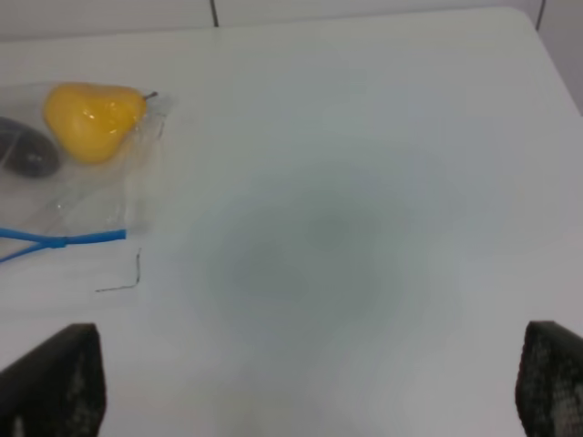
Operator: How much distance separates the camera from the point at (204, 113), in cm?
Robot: 60.8 cm.
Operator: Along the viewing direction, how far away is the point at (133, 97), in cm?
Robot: 53.3 cm.
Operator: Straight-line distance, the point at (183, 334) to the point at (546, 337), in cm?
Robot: 34.9 cm.
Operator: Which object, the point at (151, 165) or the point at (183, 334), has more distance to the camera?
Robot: The point at (151, 165).
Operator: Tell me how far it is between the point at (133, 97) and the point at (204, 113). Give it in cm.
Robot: 9.4 cm.
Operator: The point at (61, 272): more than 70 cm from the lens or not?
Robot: No.
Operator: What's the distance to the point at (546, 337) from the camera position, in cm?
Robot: 10.7 cm.
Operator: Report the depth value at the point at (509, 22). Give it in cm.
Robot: 66.9 cm.
